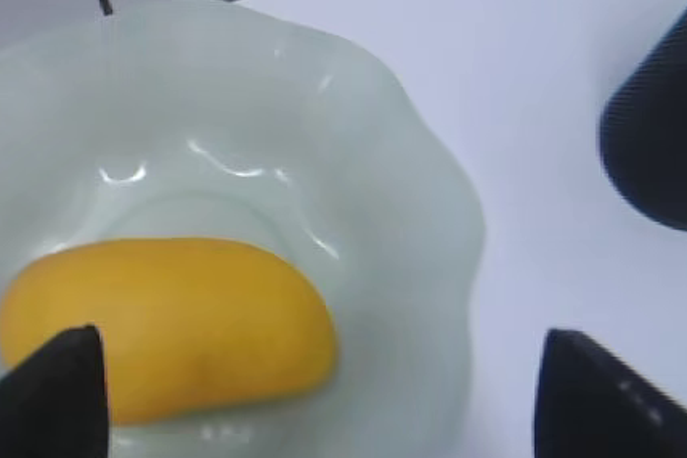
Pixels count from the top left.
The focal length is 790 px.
Which way is the mango from the gripper, left or right?
left
Still short of the mango after the jaws advance 0.2 m straight ahead? Yes or no?
no
